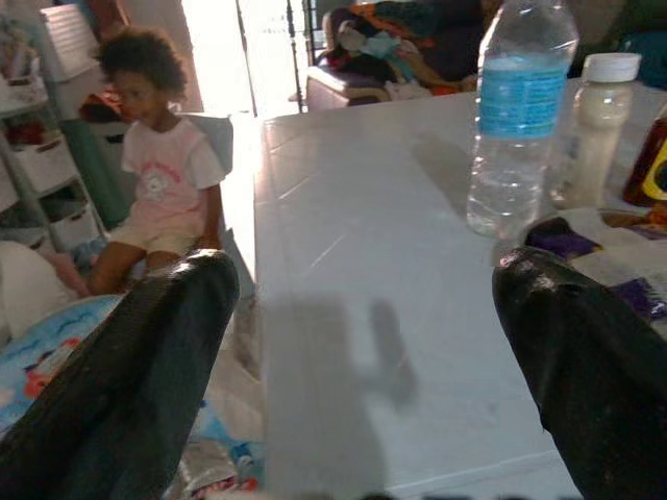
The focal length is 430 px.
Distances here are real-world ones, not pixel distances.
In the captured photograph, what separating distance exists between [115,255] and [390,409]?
3.359ft

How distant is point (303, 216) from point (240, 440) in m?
0.557

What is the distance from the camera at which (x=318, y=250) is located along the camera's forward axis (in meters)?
0.386

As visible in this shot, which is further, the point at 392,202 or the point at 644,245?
the point at 392,202

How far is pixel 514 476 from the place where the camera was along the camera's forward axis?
0.206m

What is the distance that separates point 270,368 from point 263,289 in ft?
0.283

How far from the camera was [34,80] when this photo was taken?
49.85 inches

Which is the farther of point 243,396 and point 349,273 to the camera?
point 243,396

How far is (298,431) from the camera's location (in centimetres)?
23.3

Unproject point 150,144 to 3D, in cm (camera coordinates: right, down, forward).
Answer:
(-48.6, -27.1, 108.6)

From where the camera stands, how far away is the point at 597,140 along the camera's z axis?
373 mm

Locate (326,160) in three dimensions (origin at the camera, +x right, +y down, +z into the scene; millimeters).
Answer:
(-16, -121, 580)

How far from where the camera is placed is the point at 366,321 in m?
0.302

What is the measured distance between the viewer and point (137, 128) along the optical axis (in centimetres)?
109.9

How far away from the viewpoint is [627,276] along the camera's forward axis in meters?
0.266

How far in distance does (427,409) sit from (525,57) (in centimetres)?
25.4

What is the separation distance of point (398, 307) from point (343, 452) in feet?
0.387

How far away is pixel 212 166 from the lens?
1112 millimetres

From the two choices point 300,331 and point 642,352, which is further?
point 300,331

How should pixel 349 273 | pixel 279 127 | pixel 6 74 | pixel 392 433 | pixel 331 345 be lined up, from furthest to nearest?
1. pixel 6 74
2. pixel 279 127
3. pixel 349 273
4. pixel 331 345
5. pixel 392 433

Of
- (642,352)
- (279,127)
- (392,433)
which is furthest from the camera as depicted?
(279,127)

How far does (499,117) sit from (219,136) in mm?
953

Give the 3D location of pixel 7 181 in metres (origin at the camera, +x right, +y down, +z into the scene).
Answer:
(-0.981, -0.199, 1.238)
